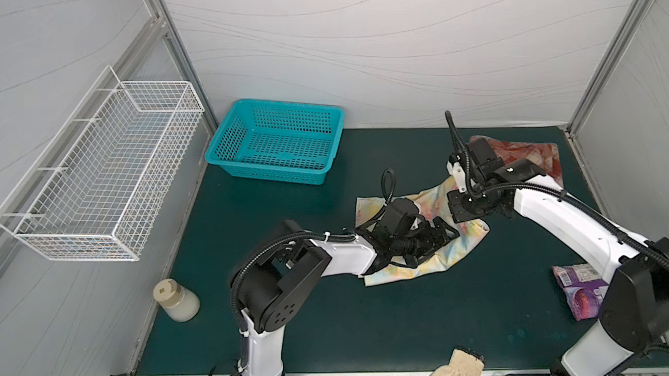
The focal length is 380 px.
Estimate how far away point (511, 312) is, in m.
0.871
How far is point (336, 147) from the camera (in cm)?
105.5
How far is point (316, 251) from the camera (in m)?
0.521
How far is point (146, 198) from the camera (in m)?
0.629
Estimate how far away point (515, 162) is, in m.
0.642
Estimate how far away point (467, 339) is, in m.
0.830
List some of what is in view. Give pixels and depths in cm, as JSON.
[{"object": "teal plastic basket", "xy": [274, 141], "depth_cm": 120.5}]
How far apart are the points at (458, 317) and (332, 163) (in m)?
0.498
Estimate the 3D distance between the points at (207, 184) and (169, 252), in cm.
20.9
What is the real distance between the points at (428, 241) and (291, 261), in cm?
35.3
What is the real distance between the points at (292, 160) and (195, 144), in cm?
30.7
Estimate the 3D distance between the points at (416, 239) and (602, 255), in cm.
39.6
